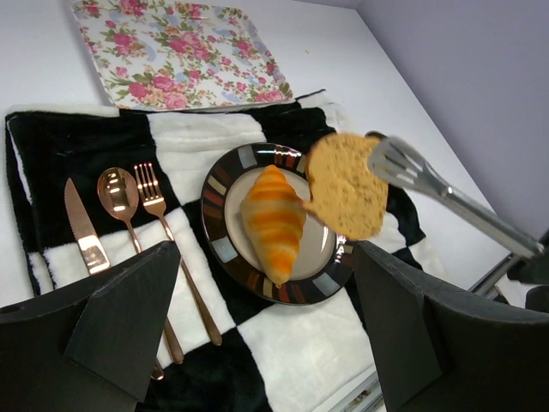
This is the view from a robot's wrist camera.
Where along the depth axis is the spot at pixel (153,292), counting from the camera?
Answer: Approximately 0.119m.
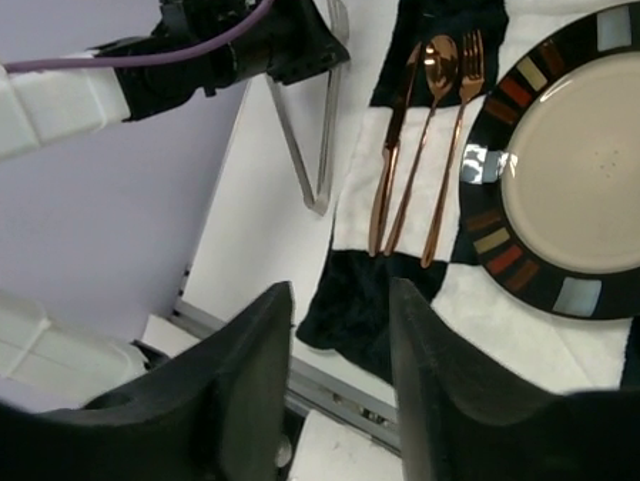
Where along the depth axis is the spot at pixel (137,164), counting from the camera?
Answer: Approximately 0.802m.
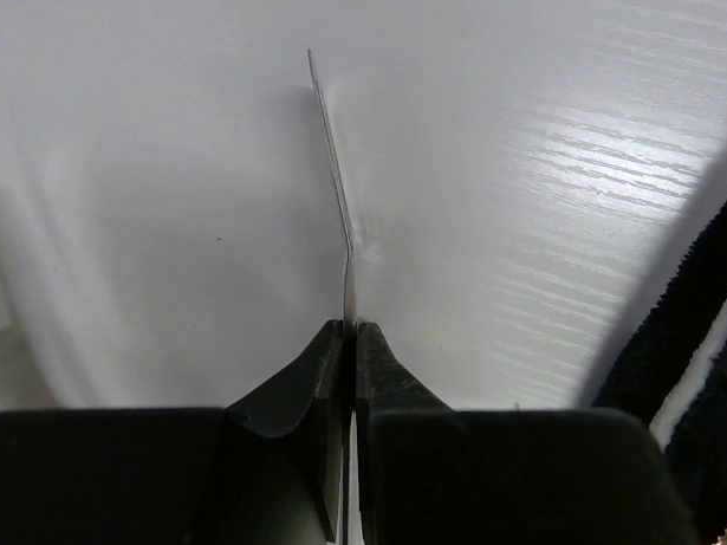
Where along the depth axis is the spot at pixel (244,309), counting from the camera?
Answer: Approximately 0.154m.
